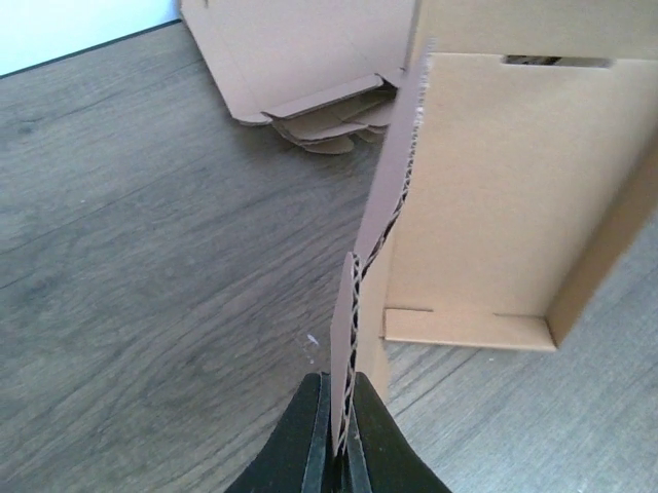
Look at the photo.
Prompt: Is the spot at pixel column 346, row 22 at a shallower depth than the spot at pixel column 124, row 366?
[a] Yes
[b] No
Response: [b]

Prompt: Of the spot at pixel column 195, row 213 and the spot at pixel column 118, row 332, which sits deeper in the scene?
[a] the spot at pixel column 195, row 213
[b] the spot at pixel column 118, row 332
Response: [a]

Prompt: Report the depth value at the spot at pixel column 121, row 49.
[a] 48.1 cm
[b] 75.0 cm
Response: [a]

